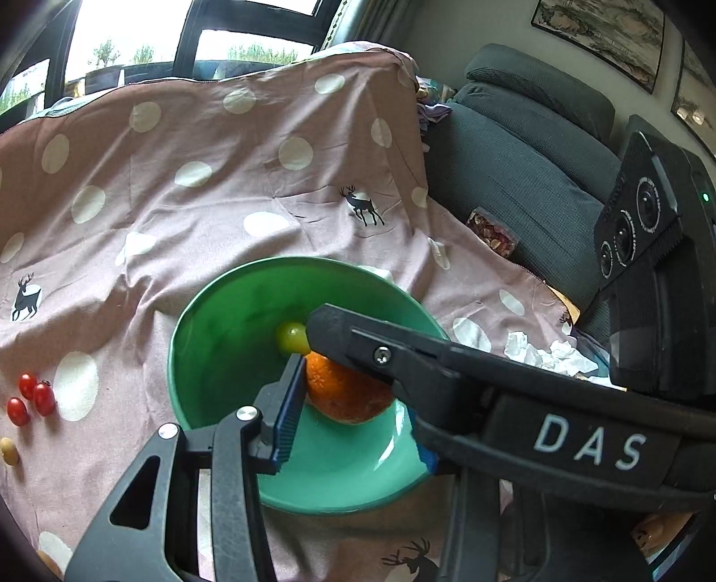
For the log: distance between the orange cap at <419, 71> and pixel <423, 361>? No orange cap in view.
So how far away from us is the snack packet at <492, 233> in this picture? About 531 millimeters.
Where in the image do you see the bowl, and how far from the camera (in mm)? <215, 358>, 200 millimeters
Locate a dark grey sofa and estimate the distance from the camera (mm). <515, 157>, 578 millimeters
